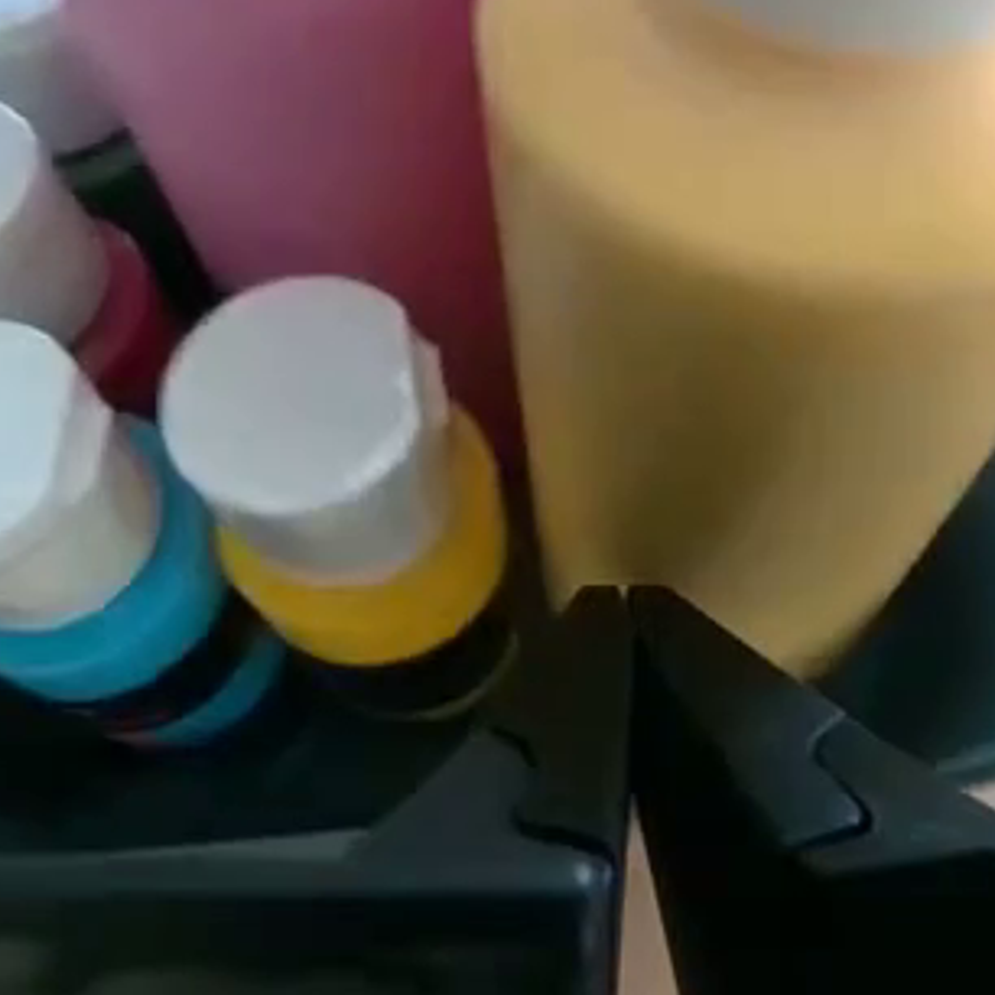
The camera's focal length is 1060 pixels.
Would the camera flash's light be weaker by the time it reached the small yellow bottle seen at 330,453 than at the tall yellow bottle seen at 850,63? Yes.
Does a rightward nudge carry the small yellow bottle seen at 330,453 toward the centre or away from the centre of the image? Toward the centre.
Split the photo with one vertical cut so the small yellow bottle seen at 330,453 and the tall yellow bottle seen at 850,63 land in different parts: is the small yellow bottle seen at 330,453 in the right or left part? Left.
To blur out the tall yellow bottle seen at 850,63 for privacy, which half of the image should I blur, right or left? Right.
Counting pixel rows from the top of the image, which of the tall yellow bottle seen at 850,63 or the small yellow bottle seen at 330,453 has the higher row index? The small yellow bottle.
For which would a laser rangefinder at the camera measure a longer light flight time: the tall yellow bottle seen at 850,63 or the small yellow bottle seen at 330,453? The small yellow bottle.
